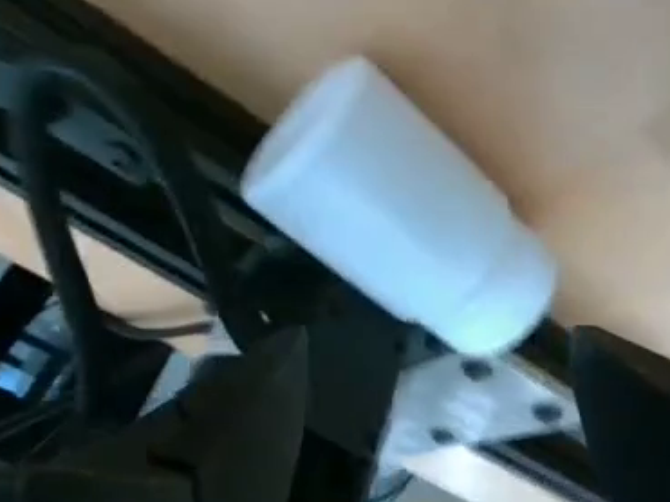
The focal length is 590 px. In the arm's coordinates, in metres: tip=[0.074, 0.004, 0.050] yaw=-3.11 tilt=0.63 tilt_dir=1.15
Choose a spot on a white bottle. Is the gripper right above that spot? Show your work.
White bottle: at (396, 232)
Going straight down, the gripper lands at: (476, 212)
Error right in the image: about -0.015 m
Error up in the image: about 0.000 m
Image right, in the arm's axes = (cos(yaw), sin(yaw)) = (cos(-3.11), sin(-3.11)) = (-1.000, -0.032)
Image up, in the arm's axes = (-sin(yaw), cos(yaw)) = (0.032, -1.000)
Move = error right * image right + error up * image up = -0.015 * (-1.000, -0.032) + 0.000 * (0.032, -1.000) = (0.015, 0.000) m
Goal = tip + move = (0.074, 0.004) + (0.015, 0.000) = (0.089, 0.004) m
Length of the move = sqrt(0.015^2 + 0.000^2) = 0.015 m
Lined up (within 0.02 m)? 0.015 < 0.02, so yes
